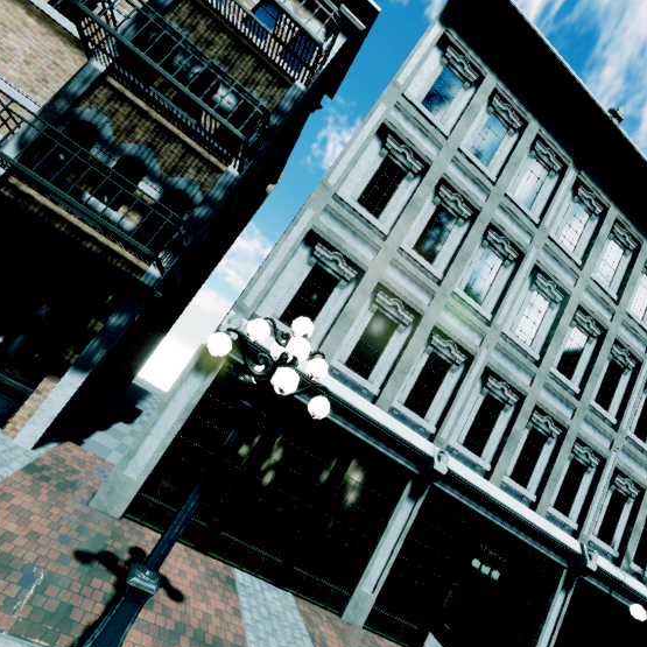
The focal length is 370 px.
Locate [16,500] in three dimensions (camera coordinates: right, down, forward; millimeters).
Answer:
(-4034, 2341, 4938)

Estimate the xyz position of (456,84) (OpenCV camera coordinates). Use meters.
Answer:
(3.21, -5.74, 9.09)

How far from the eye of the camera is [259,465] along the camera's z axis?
22.2ft

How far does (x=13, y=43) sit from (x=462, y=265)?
377 inches

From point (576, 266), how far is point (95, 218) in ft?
36.5

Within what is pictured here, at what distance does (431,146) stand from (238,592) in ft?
31.2

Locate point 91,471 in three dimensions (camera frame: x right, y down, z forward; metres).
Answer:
(-4.33, 2.78, 6.99)

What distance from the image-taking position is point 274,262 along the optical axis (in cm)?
707

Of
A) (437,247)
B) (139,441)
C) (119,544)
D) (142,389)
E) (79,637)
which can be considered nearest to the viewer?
(79,637)

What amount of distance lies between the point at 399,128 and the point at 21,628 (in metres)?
9.54

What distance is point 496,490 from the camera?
8174 mm

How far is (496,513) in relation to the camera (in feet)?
27.0

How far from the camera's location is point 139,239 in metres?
7.36

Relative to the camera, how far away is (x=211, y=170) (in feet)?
26.0

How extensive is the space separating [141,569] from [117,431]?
344 inches

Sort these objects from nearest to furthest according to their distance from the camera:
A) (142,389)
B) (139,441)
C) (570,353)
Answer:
(139,441) < (570,353) < (142,389)

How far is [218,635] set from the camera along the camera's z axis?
15.1 ft

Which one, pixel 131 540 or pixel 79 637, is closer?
pixel 79 637

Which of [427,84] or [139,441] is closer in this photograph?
[139,441]

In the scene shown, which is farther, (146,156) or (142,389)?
(142,389)

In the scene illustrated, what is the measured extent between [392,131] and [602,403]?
29.3 feet

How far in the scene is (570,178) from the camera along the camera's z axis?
389 inches

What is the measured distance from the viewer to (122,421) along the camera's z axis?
1230 centimetres
